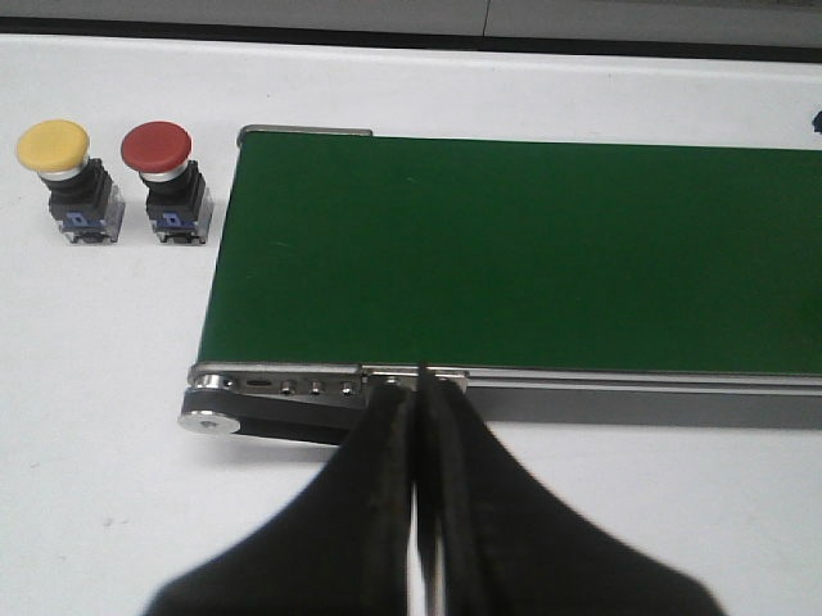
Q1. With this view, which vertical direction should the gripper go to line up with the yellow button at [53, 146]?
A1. Up

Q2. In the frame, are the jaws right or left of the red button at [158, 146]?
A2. Right

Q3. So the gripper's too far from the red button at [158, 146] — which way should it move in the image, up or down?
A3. Up

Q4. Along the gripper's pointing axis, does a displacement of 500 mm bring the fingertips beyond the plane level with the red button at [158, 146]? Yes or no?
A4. Yes

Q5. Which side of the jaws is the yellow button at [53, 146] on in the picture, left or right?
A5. Left

